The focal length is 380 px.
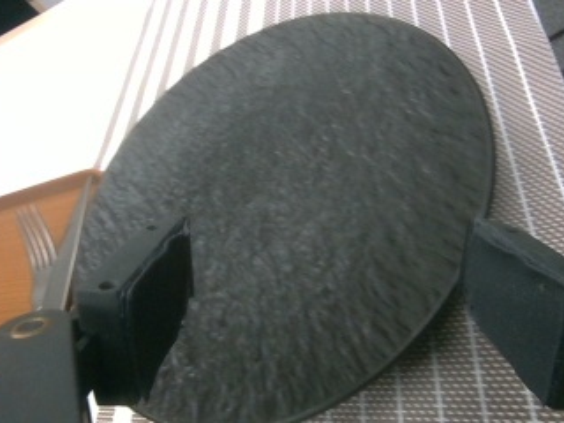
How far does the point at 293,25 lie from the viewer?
0.712ft

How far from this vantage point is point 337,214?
160 millimetres

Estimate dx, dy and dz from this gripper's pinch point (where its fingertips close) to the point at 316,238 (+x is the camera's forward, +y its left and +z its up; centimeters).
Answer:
(4.8, -0.3, -0.5)

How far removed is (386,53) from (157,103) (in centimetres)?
14.2

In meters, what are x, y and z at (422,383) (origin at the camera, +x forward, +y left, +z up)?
(0.126, -0.047, -0.057)

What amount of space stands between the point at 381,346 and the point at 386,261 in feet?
0.100

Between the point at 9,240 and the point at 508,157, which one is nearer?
the point at 508,157

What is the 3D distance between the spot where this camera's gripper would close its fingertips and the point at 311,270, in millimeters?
44

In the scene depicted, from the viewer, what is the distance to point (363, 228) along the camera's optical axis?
149mm

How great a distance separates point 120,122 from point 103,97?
58 millimetres

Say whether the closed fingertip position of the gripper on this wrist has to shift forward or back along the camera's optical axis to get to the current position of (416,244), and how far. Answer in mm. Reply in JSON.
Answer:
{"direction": "forward", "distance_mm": 19}

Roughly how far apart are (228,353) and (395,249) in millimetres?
75

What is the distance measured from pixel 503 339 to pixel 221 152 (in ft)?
0.547

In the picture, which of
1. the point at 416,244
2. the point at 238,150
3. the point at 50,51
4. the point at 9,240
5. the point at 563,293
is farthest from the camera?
the point at 50,51

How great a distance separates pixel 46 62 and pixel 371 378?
489 mm

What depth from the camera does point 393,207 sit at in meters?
0.145

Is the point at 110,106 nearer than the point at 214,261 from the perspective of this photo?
No

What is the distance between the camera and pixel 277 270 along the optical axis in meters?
0.161

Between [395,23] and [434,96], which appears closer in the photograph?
[434,96]

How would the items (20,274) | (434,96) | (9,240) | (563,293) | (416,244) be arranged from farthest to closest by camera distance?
1. (9,240)
2. (20,274)
3. (434,96)
4. (416,244)
5. (563,293)

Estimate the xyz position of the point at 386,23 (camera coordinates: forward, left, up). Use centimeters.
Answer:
(18.3, -5.1, 9.1)

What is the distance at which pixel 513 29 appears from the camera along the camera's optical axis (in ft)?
0.575

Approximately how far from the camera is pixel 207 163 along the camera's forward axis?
21.4 centimetres

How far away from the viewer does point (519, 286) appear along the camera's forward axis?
2.90 inches

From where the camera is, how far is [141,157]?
23.1cm

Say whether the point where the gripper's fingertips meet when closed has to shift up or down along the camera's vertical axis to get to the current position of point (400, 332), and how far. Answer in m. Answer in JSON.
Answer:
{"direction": "down", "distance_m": 0.031}

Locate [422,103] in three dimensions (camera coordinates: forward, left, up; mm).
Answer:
(157, -58, 45)
